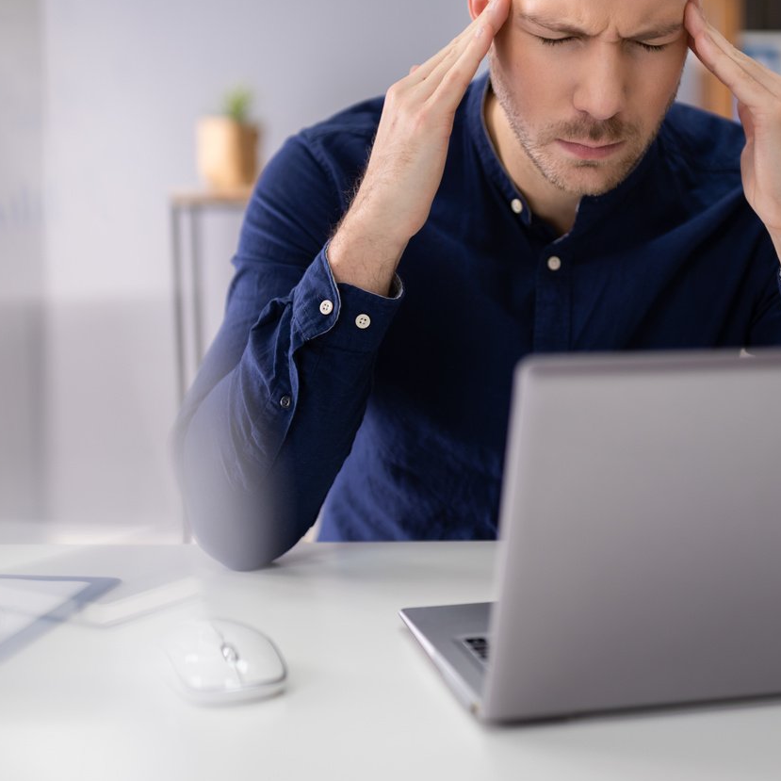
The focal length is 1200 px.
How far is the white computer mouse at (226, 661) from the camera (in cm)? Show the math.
Edge pixels: (169, 662), (284, 662)
Real size ≈ 7.1 cm
Size in the image = 284 - 169 = 115 px
Distance = focal length * real size / size in the image = 1200 * 7.1 / 115 = 74.1 cm
